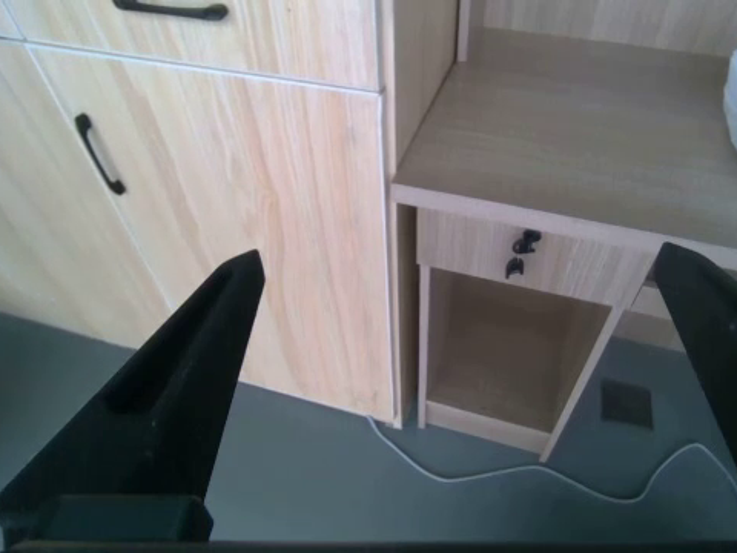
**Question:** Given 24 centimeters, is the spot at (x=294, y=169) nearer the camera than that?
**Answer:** no

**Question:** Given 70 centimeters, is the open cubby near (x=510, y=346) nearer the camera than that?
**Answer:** no

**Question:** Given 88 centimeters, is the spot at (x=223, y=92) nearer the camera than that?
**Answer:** yes

